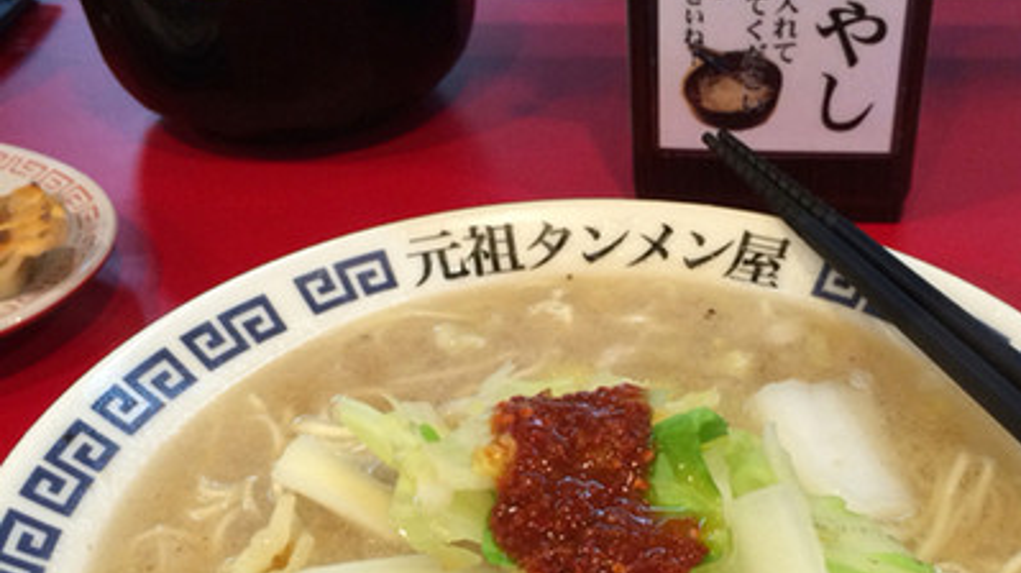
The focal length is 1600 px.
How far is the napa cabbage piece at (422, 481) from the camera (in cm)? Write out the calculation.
Edge pixels: (339, 399), (496, 565)
Actual size: about 5.0 cm
Size in the image = sqrt((496 - 339)^2 + (565 - 399)^2) = 228 px
Distance from the camera = focal length * actual size / size in the image = 1600 * 5.0 / 228 = 35.1 cm
